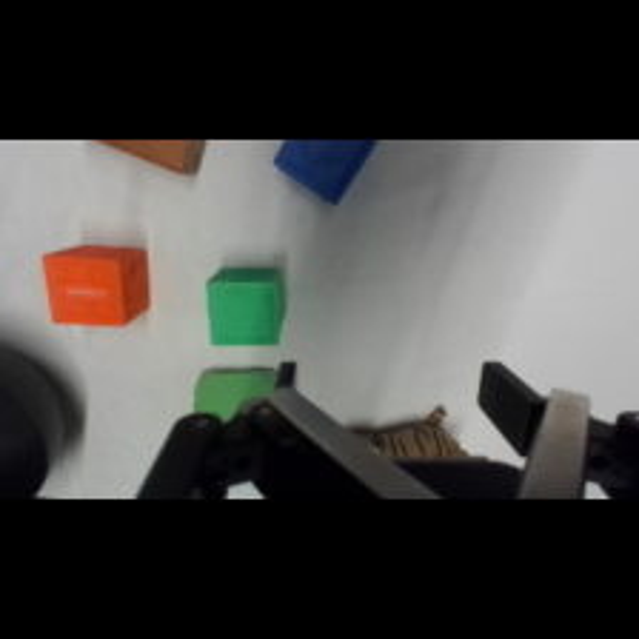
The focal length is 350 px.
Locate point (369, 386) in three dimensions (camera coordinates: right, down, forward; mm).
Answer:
(51, 65, 359)

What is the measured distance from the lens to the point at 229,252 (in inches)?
12.25

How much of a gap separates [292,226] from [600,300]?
308 mm

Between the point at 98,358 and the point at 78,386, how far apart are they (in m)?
0.039

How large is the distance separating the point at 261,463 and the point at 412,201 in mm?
268

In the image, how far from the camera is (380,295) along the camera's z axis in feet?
1.101

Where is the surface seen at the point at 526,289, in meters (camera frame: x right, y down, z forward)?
(0.197, -0.033, 0.331)

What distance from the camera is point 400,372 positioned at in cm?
35.6

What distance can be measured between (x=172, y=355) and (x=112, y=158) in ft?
0.582

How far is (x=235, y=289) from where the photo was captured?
25.5 centimetres

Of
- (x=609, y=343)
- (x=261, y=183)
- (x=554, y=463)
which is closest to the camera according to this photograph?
(x=554, y=463)

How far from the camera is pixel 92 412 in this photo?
352 millimetres

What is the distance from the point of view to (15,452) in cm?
34.7

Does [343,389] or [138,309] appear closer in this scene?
[138,309]

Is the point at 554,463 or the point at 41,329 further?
the point at 41,329

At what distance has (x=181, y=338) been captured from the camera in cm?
33.4

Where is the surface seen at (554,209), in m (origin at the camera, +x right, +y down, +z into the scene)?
(0.209, -0.103, 0.309)

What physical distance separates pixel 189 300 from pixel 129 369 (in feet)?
0.314

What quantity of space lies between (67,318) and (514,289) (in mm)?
387

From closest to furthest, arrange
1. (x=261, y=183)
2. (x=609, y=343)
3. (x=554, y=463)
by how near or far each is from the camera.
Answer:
(x=554, y=463) → (x=261, y=183) → (x=609, y=343)

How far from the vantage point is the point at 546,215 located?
31.0 cm

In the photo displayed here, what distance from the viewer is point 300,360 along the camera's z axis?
346mm

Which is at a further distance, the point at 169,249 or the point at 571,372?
the point at 571,372
